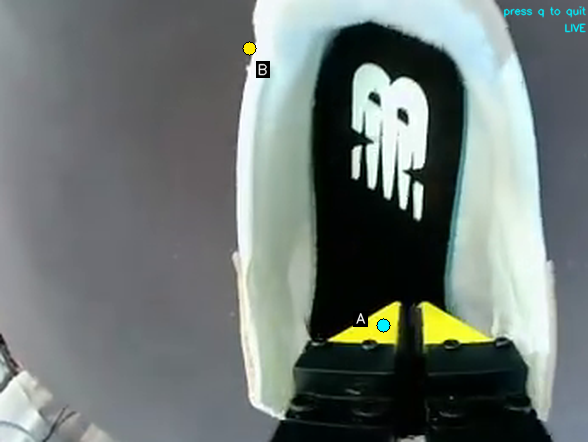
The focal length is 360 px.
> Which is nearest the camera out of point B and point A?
Point A is closest.
